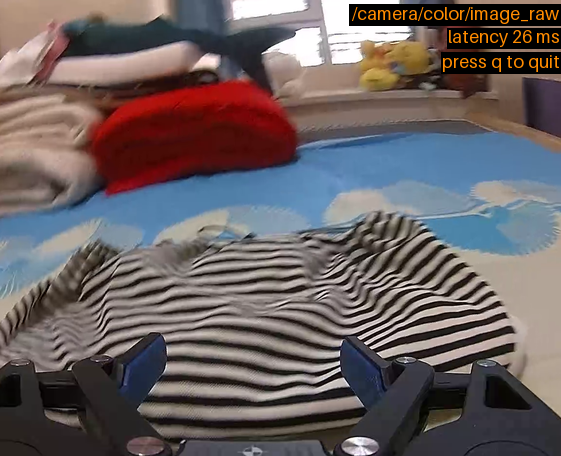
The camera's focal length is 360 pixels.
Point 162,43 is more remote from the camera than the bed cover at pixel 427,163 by 181 mm.
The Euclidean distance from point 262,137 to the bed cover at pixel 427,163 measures 444 mm.
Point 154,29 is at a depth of 1054 mm.
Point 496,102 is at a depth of 1397 mm.
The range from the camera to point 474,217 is 552 mm.
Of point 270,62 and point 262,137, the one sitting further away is point 270,62.
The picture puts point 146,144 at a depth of 956 mm.
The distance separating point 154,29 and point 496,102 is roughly 1452 mm.
